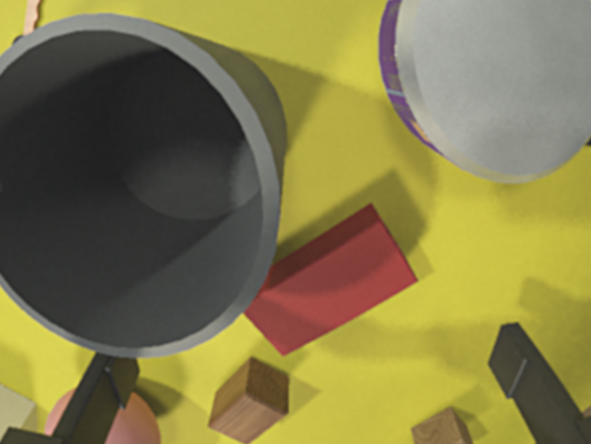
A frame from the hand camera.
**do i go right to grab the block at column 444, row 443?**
yes

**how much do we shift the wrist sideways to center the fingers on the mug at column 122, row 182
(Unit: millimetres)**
76 mm to the left

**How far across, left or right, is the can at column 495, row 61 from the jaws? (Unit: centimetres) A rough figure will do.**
5 cm to the right

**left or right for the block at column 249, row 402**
left

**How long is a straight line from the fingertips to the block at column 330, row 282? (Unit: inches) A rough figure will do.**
2 in

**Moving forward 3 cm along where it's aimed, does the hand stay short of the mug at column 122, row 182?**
yes

